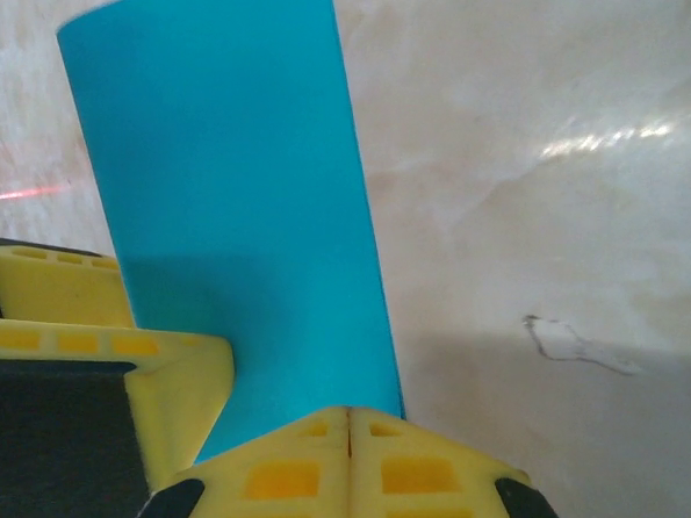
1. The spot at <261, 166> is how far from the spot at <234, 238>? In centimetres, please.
2.1 centimetres
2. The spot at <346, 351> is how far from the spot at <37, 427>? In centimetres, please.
6.3 centimetres
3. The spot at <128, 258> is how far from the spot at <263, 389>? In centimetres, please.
5.7 centimetres
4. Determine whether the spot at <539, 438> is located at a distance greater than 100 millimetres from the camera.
No
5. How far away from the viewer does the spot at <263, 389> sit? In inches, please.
4.9 inches
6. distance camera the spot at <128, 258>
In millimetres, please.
136 millimetres
